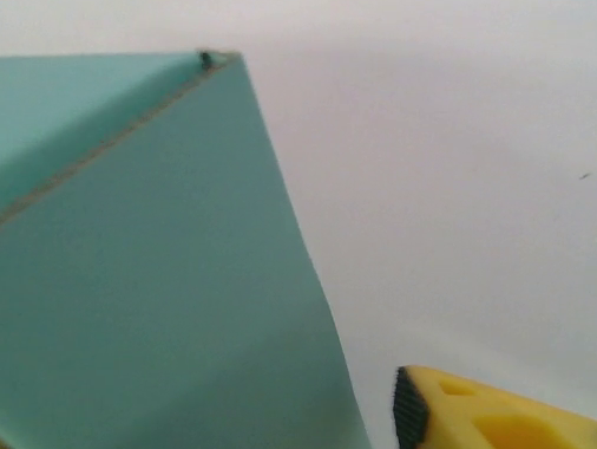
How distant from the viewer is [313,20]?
0.994 feet

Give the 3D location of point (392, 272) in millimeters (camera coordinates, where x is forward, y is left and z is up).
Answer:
(227, -46, -23)

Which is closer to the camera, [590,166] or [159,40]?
[590,166]

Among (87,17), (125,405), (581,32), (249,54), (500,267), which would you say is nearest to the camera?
(125,405)

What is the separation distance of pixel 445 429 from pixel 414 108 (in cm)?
21.8

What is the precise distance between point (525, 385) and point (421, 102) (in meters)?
0.15

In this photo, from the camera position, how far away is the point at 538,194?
0.736 feet

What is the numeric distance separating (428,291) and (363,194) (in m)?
0.06

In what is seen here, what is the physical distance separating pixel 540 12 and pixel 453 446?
275 mm

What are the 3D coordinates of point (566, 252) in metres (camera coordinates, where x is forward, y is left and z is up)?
(0.211, -0.122, -0.013)

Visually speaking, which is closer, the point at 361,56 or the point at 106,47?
the point at 361,56

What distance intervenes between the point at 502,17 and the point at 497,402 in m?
0.26

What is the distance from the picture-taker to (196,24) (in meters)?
0.33

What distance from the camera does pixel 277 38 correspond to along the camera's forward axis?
0.30m

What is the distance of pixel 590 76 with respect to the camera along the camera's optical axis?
24.0cm

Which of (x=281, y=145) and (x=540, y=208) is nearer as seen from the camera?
(x=540, y=208)

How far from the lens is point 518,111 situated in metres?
0.24

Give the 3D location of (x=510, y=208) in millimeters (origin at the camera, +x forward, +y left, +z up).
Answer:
(225, -102, 8)

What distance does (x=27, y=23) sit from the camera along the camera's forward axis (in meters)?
0.38

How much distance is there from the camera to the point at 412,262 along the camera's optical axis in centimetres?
22.7

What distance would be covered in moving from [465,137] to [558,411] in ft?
0.63

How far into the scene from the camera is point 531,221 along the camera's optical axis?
0.722ft

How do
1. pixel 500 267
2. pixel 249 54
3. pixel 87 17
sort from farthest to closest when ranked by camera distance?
pixel 87 17 > pixel 249 54 > pixel 500 267
